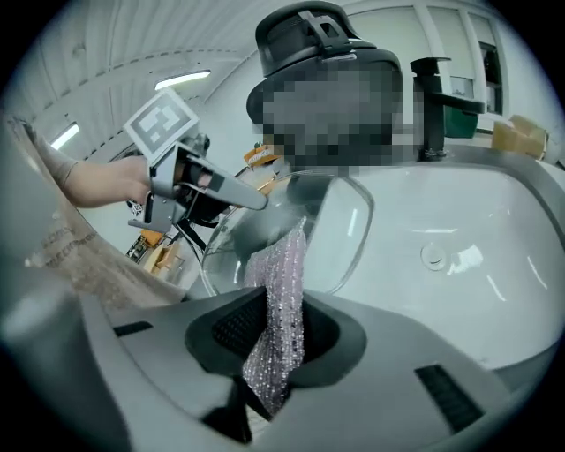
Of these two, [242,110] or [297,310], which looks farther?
[242,110]

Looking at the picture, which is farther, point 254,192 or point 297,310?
point 254,192

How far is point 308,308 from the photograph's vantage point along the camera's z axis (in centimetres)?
7.5

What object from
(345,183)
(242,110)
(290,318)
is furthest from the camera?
(242,110)

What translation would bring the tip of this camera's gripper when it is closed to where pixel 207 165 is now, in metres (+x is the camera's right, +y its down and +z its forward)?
(-0.074, -0.116, 0.021)

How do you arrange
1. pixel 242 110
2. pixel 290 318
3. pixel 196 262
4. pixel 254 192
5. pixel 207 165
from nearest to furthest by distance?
pixel 290 318
pixel 207 165
pixel 254 192
pixel 196 262
pixel 242 110

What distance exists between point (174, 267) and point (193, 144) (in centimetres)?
259.6

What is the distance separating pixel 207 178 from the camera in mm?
136

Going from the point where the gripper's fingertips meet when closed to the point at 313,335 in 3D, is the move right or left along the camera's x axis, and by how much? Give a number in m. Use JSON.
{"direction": "right", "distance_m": 0.027}

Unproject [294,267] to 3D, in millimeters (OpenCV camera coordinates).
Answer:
(9, 31, 92)

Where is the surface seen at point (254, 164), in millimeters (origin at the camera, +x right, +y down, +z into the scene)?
(-771, -1694, 3635)

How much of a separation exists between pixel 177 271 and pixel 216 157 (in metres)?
3.370

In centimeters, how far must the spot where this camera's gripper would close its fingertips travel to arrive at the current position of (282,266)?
2.8

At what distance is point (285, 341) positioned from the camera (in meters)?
0.068

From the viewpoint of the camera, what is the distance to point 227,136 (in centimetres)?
356.6

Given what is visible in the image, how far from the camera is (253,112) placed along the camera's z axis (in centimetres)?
29.8

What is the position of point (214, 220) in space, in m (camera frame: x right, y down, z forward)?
(-0.109, -0.005, 0.205)

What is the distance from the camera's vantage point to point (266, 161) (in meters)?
3.445

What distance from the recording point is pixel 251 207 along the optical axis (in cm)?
16.5

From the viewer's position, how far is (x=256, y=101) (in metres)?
0.272

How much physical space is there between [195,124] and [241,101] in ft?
13.416

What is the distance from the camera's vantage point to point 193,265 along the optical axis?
1.678 meters

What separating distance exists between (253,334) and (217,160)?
453.4 cm

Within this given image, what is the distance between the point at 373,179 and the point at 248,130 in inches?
162.81

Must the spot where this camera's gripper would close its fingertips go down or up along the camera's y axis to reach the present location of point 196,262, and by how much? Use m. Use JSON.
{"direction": "down", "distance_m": 0.517}

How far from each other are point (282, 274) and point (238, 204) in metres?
0.106

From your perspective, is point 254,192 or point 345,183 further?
point 345,183
